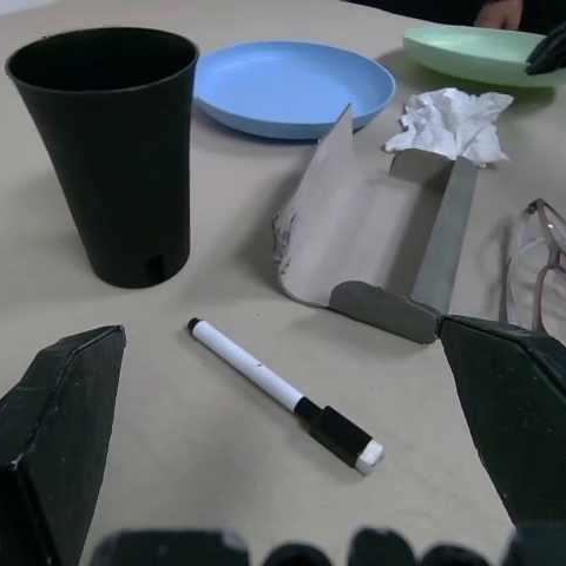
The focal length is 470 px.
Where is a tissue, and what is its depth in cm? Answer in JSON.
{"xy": [448, 123], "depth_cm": 37.3}
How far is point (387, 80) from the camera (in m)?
0.404
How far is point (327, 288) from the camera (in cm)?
25.3
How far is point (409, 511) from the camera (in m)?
0.179
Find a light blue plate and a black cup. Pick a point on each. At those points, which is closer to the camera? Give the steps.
Light blue plate: at (270, 89), depth ≈ 42.1 cm
Black cup: at (125, 179), depth ≈ 19.6 cm
Compare the depths: 19.6 < 42.1
Closer to the camera: black cup
